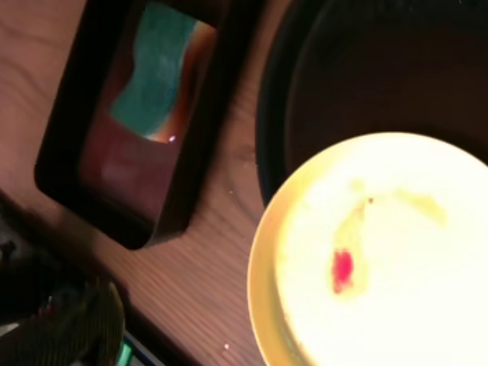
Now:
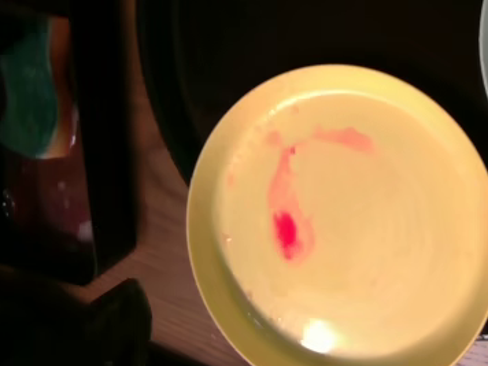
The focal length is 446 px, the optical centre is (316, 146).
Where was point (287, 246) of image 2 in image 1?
[339, 281]
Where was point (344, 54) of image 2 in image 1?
[445, 132]
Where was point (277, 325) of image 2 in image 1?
[305, 350]
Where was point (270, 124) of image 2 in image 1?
[358, 172]
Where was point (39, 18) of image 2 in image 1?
[188, 18]
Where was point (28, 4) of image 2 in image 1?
[172, 5]
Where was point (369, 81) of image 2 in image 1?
[460, 162]
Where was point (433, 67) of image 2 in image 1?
out of view
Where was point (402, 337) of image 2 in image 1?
out of view
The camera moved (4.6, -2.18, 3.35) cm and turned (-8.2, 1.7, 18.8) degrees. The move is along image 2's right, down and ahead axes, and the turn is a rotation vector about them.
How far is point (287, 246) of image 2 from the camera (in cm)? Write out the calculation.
In image 1: (339, 281)
Lens distortion: small
Without the rotation = (339, 281) rotated by (8.2, -1.7, -18.8) degrees = (356, 203)
Shift in x = 356 - 287 = 69 px
Pixels from centre = 356 - 316 = 40 px
Depth = (focal length * move right - pixels from centre * move ahead) / shift = (446 * 4.6 - 40 * 3.35) / 69 = (2051.6 - 134) / 69 = 1917.6 / 69 = 27.8 cm
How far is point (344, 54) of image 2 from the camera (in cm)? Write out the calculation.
In image 1: (445, 132)
Lens distortion: small
Without the rotation = (445, 132) rotated by (8.2, -1.7, -18.8) degrees = (412, 29)
Shift in x = 412 - 344 = 68 px
Pixels from centre = 412 - 316 = 96 px
Depth = (focal length * move right - pixels from centre * move ahead) / shift = (446 * 4.6 - 96 * 3.35) / 68 = (2051.6 - 321.6) / 68 = 1730 / 68 = 25.4 cm
